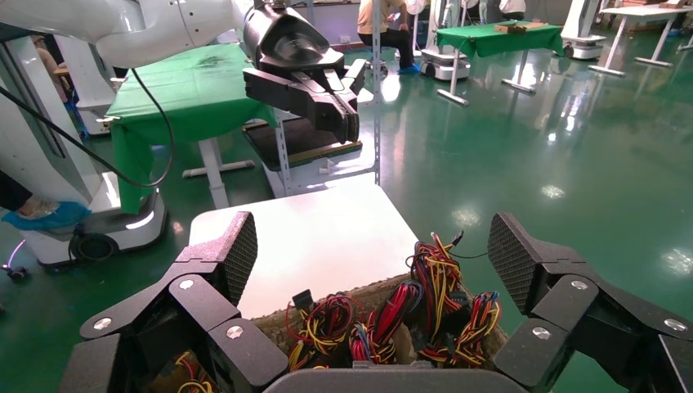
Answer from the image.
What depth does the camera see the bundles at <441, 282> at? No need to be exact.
Around 43 cm.
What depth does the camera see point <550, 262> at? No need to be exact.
Around 11 cm.
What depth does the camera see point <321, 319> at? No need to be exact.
Around 41 cm.
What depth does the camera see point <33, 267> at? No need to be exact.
Around 159 cm.
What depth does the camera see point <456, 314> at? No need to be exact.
Around 41 cm.
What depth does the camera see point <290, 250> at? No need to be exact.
Around 89 cm.
